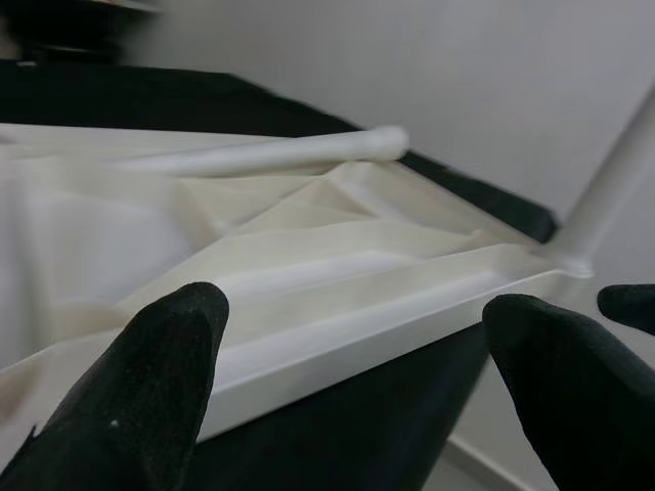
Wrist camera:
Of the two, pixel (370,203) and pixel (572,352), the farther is pixel (370,203).
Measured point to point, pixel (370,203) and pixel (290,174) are 97 millimetres apart.
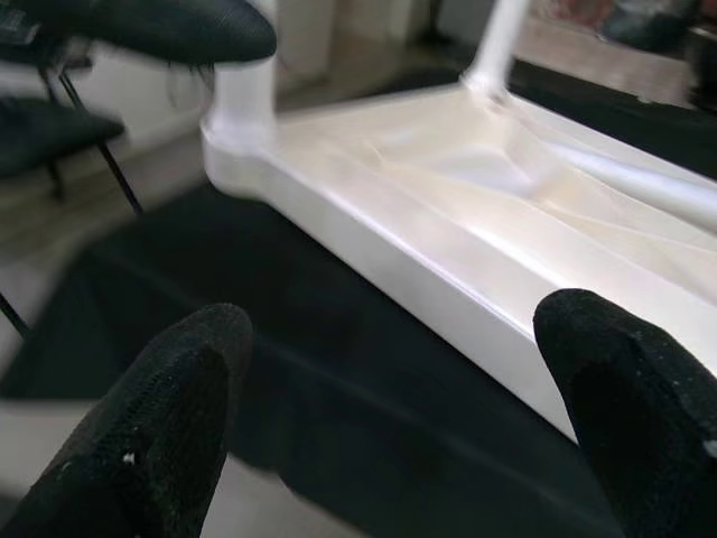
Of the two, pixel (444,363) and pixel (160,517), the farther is pixel (444,363).
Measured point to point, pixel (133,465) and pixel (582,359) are 74 millimetres apart.
